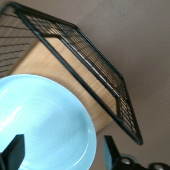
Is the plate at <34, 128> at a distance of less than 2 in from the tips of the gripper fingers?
No
